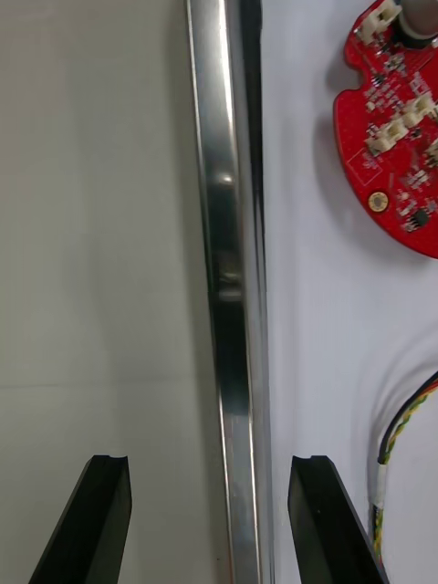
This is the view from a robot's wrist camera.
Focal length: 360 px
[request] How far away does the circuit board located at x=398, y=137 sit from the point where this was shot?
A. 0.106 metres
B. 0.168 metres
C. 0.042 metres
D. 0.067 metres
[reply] A. 0.106 metres
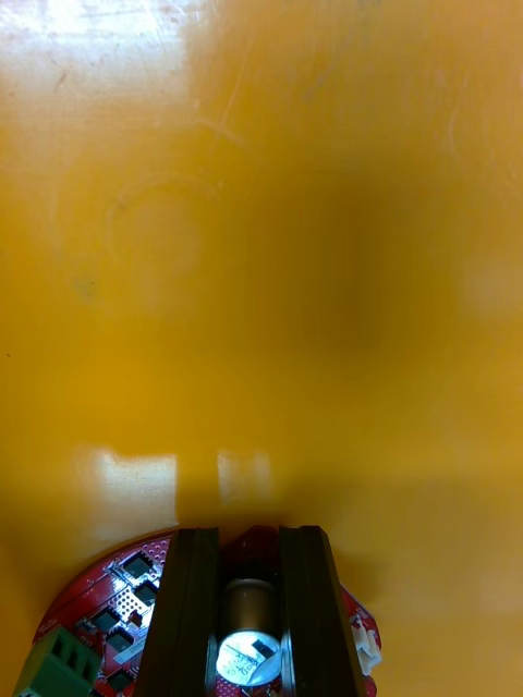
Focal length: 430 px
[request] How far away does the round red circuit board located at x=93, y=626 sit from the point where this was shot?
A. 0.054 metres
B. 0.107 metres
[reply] B. 0.107 metres
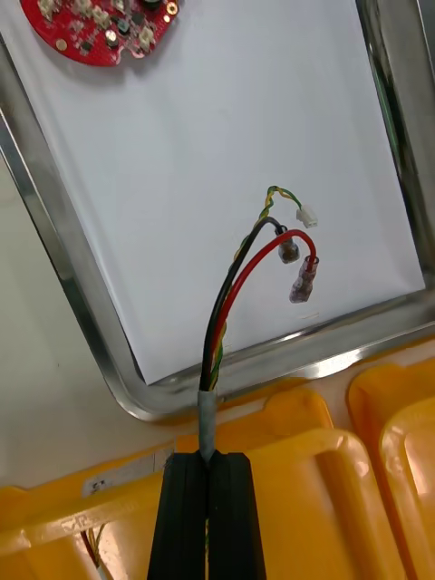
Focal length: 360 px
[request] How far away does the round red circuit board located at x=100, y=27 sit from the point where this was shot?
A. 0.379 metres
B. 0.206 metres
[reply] B. 0.206 metres
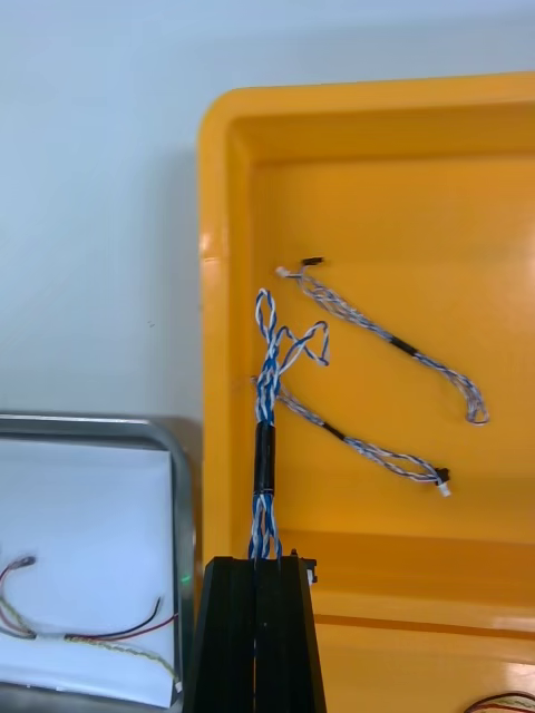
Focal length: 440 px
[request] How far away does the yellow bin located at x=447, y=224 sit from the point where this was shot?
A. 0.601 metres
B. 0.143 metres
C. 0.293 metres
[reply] C. 0.293 metres
